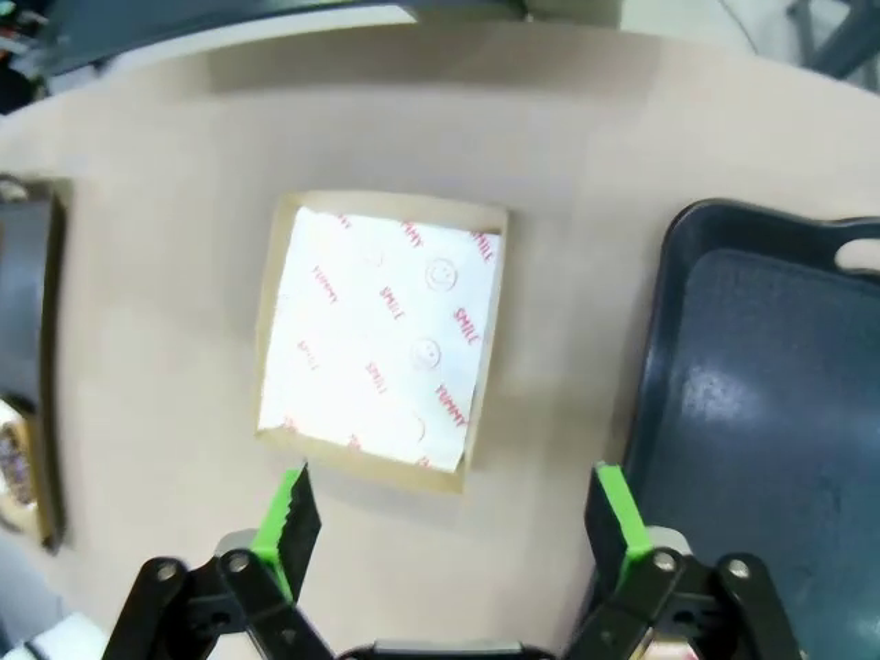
Tell me how wide the empty box at (378, 332) is. No need to be exact.

That'd be about 5 inches.

What depth does the camera see the empty box at (378, 332) at? No need to be exact.

It's about 11 inches away.

